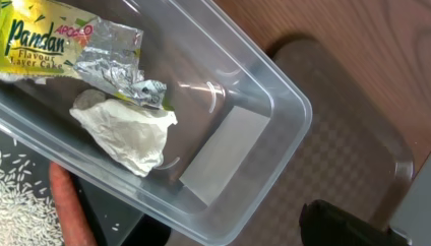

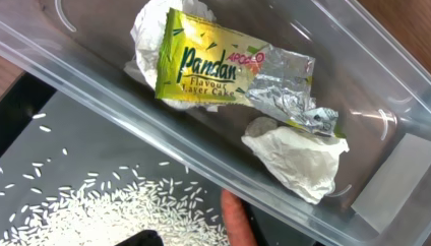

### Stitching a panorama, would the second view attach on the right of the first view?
no

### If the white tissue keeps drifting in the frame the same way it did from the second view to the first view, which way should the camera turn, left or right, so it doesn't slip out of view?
left

